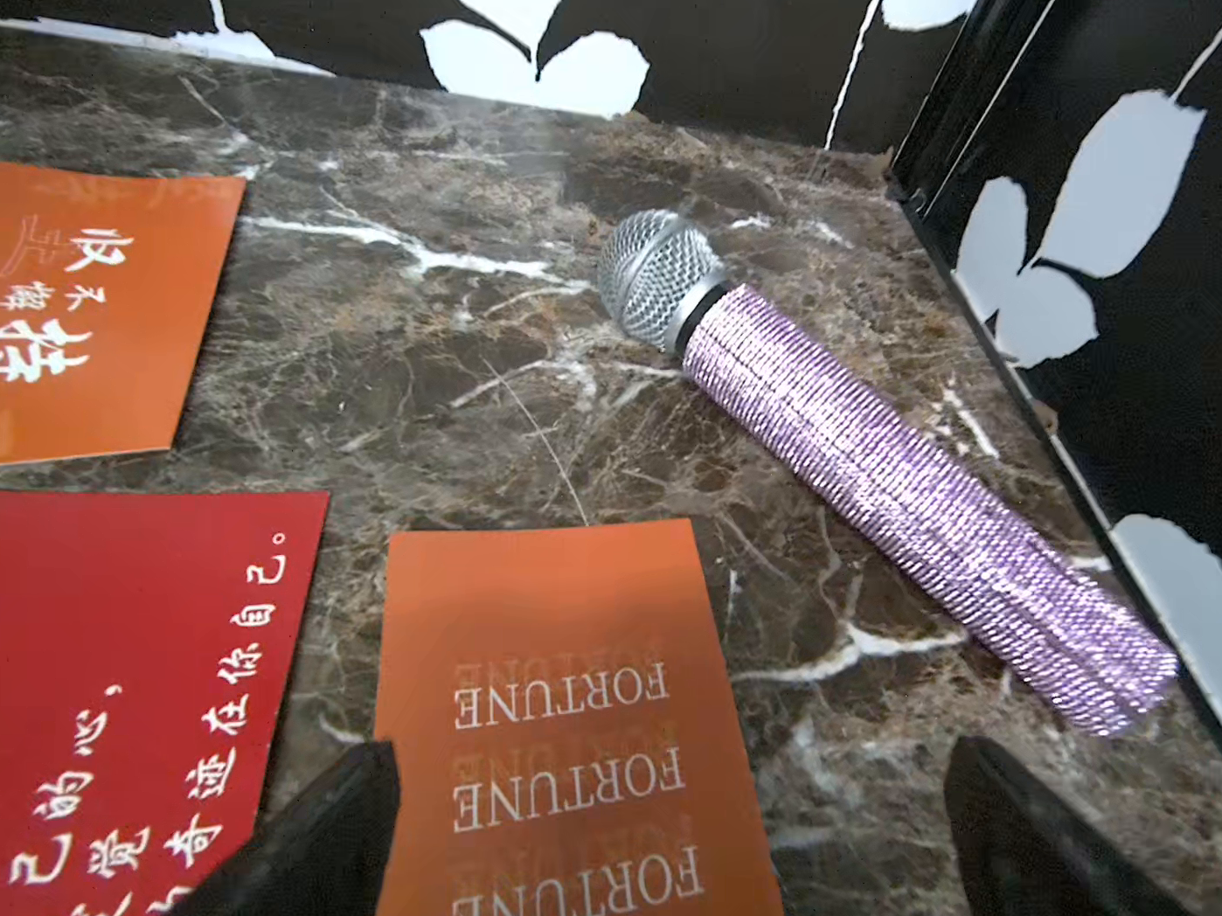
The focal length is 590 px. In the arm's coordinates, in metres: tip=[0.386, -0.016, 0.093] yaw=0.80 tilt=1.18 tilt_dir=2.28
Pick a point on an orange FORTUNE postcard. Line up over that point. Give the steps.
Orange FORTUNE postcard: pixel (557, 712)
Where the gripper would land: (598, 846)
Gap right in the image ≈ -0.014 m
Gap up in the image ≈ 0.030 m
Image right, in the arm's axes = (cos(yaw), sin(yaw)) = (cos(0.80), sin(0.80)) = (0.697, 0.717)
Image up, in the arm's axes = (-sin(yaw), cos(yaw)) = (-0.717, 0.697)
Move = gap right * image right + gap up * image up = -0.014 * (0.697, 0.717) + 0.030 * (-0.717, 0.697) = (-0.031, 0.011) m
Target = tip + move = (0.386, -0.016) + (-0.031, 0.011) = (0.355, -0.005) m
Distance to move = sqrt((-0.031)^2 + 0.011^2) = 0.033 m
Lined up before the move (within 0.02 m)? 0.033 >= 0.02, so no
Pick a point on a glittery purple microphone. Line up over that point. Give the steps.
Glittery purple microphone: pixel (878, 460)
Where the gripper would land: (598, 846)
Gap right in the image ≈ 0.089 m
Gap up in the image ≈ 0.109 m
Image right, in the arm's axes = (cos(yaw), sin(yaw)) = (cos(0.80), sin(0.80)) = (0.697, 0.717)
Image up, in the arm's axes = (-sin(yaw), cos(yaw)) = (-0.717, 0.697)
Move = gap right * image right + gap up * image up = 0.089 * (0.697, 0.717) + 0.109 * (-0.717, 0.697) = (-0.016, 0.140) m
Target = tip + move = (0.386, -0.016) + (-0.016, 0.140) = (0.370, 0.124) m
Distance to move = sqrt((-0.016)^2 + 0.140^2) = 0.141 m
Lined up before the move (within 0.02 m)? 0.141 >= 0.02, so no
